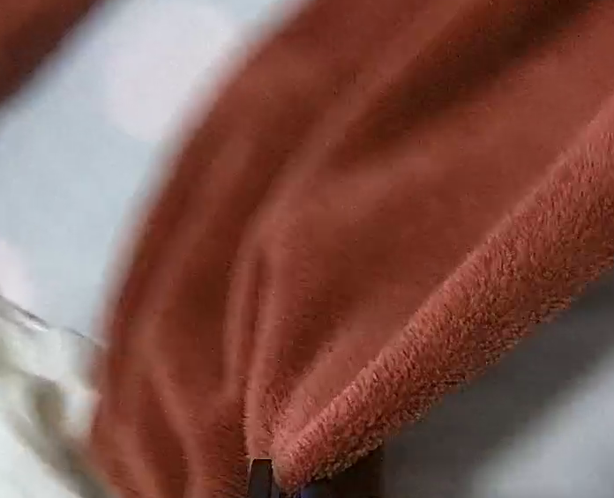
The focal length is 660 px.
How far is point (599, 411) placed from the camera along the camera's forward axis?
184 millimetres

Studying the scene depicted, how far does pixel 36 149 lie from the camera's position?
0.305 m

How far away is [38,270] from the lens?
0.290 meters

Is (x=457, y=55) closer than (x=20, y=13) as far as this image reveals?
Yes

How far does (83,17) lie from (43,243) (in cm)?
11.5

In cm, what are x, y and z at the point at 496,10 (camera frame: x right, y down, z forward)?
(5.7, -7.4, 18.4)

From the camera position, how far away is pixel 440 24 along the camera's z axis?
191mm

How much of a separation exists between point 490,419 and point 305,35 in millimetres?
149

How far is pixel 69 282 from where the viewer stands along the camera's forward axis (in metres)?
0.280

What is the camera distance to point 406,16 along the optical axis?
0.213 metres

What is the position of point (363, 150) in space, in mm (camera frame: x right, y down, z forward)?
(17, -30, 196)

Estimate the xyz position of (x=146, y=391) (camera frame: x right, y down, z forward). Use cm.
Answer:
(-5.7, 5.0, 22.3)

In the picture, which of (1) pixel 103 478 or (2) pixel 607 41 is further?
(1) pixel 103 478

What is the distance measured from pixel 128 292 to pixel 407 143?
11.7cm

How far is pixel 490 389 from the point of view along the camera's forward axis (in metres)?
0.197

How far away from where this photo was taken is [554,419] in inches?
7.41

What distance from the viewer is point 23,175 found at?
0.305 m

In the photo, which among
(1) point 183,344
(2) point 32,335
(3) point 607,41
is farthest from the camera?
(2) point 32,335

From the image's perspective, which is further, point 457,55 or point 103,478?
point 103,478

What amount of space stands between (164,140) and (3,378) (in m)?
0.121

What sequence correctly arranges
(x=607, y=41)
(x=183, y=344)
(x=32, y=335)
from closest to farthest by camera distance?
(x=607, y=41) < (x=183, y=344) < (x=32, y=335)

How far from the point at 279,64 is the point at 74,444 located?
17.1 centimetres

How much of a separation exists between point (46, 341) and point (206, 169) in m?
0.105
